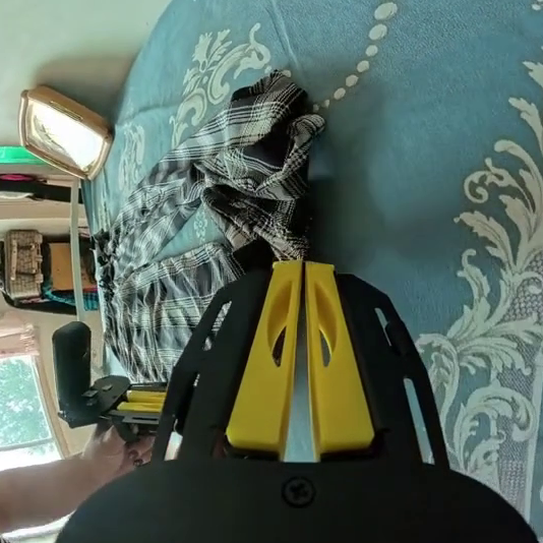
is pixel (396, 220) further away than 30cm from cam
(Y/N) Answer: N
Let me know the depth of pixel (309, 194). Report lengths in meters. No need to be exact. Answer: around 0.23m
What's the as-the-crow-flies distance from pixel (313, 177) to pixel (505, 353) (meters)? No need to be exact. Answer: around 0.19m
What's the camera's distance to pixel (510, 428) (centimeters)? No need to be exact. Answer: around 12cm
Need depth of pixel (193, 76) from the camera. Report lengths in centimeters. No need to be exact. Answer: around 37cm
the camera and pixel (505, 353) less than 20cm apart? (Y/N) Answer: Y
